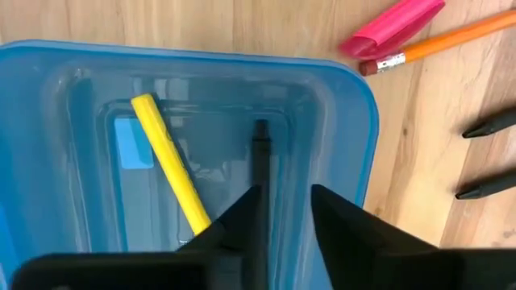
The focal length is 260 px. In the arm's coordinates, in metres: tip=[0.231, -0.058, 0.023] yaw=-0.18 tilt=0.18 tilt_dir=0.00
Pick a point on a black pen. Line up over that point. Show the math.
Black pen: pixel (498, 182)
Going straight down, the gripper lands at: (270, 167)
Offset right in the image: about 0.157 m
Offset up in the image: about -0.024 m
Image right, in the arm's axes = (cos(yaw), sin(yaw)) = (cos(-0.18), sin(-0.18)) = (0.984, -0.179)
Image up, in the arm's axes = (-sin(yaw), cos(yaw)) = (0.179, 0.984)
Move = offset right * image right + offset up * image up = 0.157 * (0.984, -0.179) + (-0.024) * (0.179, 0.984) = (0.150, -0.052) m
New position = tip + move = (0.231, -0.058) + (0.150, -0.052) = (0.381, -0.110) m
Distance to move = sqrt(0.150^2 + (-0.052)^2) = 0.159 m
Lined up before the move (within 0.02 m)? 0.159 >= 0.02, so no
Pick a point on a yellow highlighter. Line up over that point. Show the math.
Yellow highlighter: pixel (143, 105)
Going straight down, the gripper lands at: (270, 167)
Offset right in the image: about -0.057 m
Offset up in the image: about 0.035 m
Image right, in the arm's axes = (cos(yaw), sin(yaw)) = (cos(-0.18), sin(-0.18)) = (0.984, -0.179)
Image up, in the arm's axes = (-sin(yaw), cos(yaw)) = (0.179, 0.984)
Move = offset right * image right + offset up * image up = -0.057 * (0.984, -0.179) + 0.035 * (0.179, 0.984) = (-0.050, 0.045) m
New position = tip + move = (0.231, -0.058) + (-0.050, 0.045) = (0.181, -0.013) m
Distance to move = sqrt((-0.050)^2 + 0.045^2) = 0.067 m
Lined up before the move (within 0.02 m)? 0.067 >= 0.02, so no
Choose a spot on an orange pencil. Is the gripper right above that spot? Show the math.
Orange pencil: pixel (501, 21)
Going straight down, the gripper lands at: (270, 167)
Offset right in the image: about 0.124 m
Offset up in the image: about 0.072 m
Image right, in the arm's axes = (cos(yaw), sin(yaw)) = (cos(-0.18), sin(-0.18)) = (0.984, -0.179)
Image up, in the arm's axes = (-sin(yaw), cos(yaw)) = (0.179, 0.984)
Move = offset right * image right + offset up * image up = 0.124 * (0.984, -0.179) + 0.072 * (0.179, 0.984) = (0.135, 0.049) m
New position = tip + move = (0.231, -0.058) + (0.135, 0.049) = (0.366, -0.009) m
Distance to move = sqrt(0.135^2 + 0.049^2) = 0.144 m
Lined up (within 0.02 m)? 0.144 >= 0.02, so no
